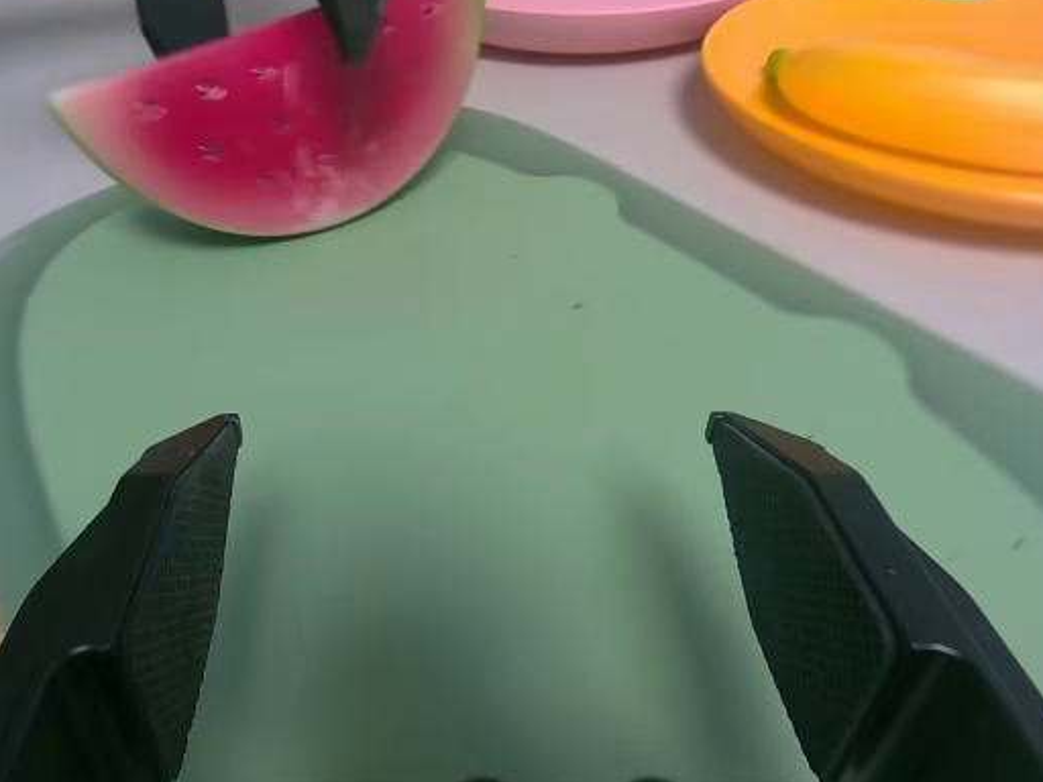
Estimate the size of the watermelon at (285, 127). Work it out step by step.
Physical span ~ 11.6 cm
Opposite edges: (124, 183), (472, 63)
Span in the image = sqrt((472 - 124)**2 + (183 - 63)**2) = 368 px
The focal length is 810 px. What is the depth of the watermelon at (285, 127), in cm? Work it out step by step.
Depth = focal length * physical span / span in the image = 810 * 11.6 / 368 = 25.5 cm
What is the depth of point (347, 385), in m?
0.20
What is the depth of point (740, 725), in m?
0.13
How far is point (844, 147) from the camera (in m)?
0.25
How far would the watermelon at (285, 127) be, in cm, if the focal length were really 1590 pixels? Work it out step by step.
Depth = focal length * physical span / span in the image = 1590 * 11.6 / 368 = 50.1 cm
